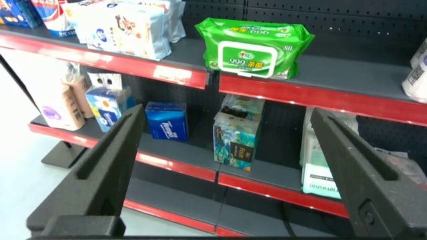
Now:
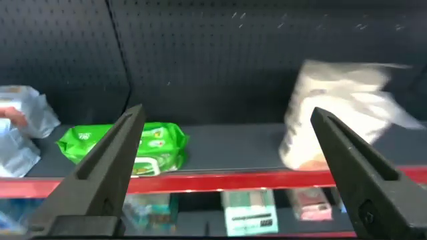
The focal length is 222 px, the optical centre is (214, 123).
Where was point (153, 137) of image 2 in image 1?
[279, 31]
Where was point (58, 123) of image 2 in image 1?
[184, 35]
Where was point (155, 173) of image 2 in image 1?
[268, 73]
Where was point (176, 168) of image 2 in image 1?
[286, 76]
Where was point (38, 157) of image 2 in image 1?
[170, 51]
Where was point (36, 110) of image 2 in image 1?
[175, 15]
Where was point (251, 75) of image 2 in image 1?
[371, 23]
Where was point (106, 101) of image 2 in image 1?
hidden
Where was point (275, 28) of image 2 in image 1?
out of view
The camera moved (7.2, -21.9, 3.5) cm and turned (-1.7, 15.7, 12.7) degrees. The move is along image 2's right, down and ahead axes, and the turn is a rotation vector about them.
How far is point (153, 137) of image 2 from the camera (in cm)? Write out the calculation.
Same point in image 1: (279, 31)
Lens distortion: small
Corrected for the turn = (279, 31) rotated by (1.7, -15.7, -12.7) degrees = (195, 21)
Shift in y = 21 - 137 = -116 px
Pixels from centre = 21 - 123 = -102 px
Depth = (focal length × move down - pixels from centre × move ahead) / shift = (222 × (-21.9) - (-102) × 3.5) / (-116) = (-4861.8 - (-357)) / (-116) = -4504.8 / (-116) = 38.8 cm
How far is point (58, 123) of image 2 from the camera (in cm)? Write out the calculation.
Same point in image 1: (184, 35)
Lens distortion: small
Corrected for the turn = (184, 35) rotated by (1.7, -15.7, -12.7) degrees = (95, 36)
Shift in y = 36 - 123 = -87 px
Pixels from centre = 36 - 123 = -87 px
Depth = (focal length × move down - pixels from centre × move ahead) / shift = (222 × (-21.9) - (-87) × 3.5) / (-87) = (-4861.8 - (-304.5)) / (-87) = -4557.3 / (-87) = 52.4 cm
